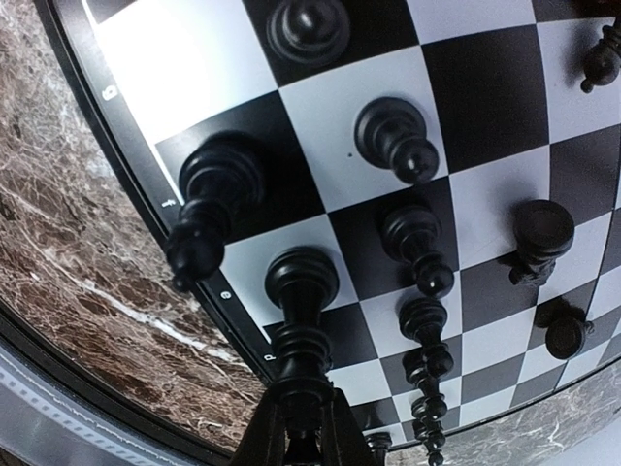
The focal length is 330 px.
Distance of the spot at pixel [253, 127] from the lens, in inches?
3
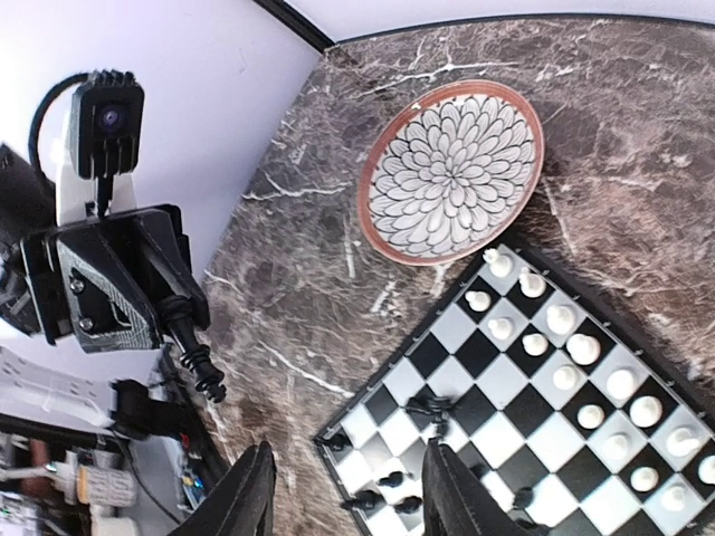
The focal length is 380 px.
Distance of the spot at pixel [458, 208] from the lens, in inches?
14
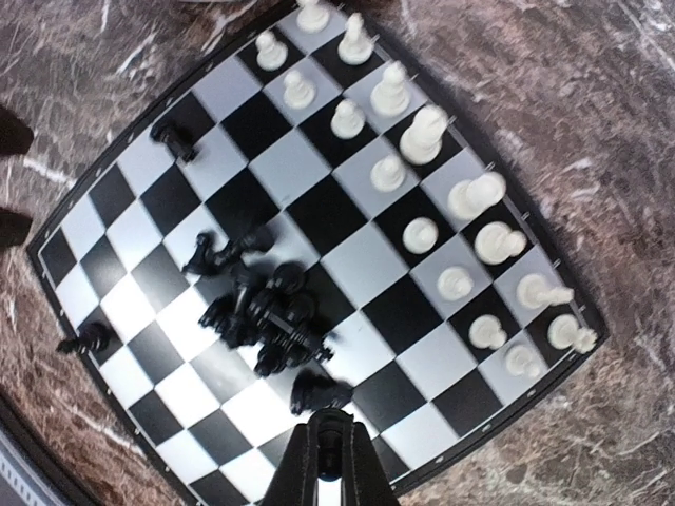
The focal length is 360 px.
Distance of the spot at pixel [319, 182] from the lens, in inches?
7
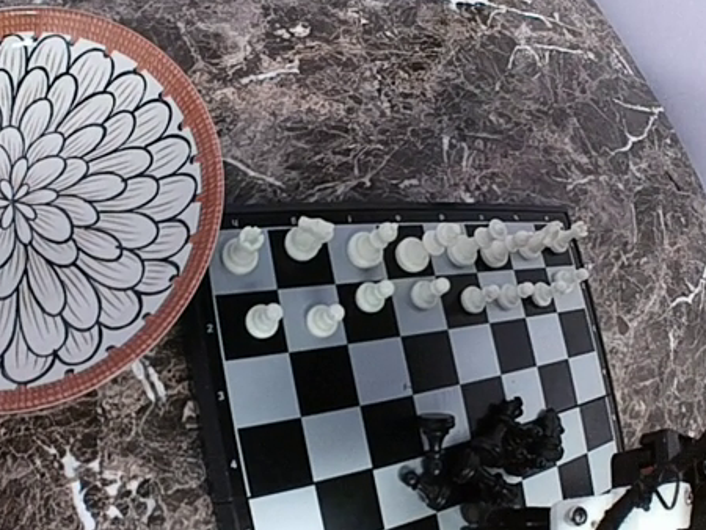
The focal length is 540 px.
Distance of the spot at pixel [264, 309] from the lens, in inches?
9
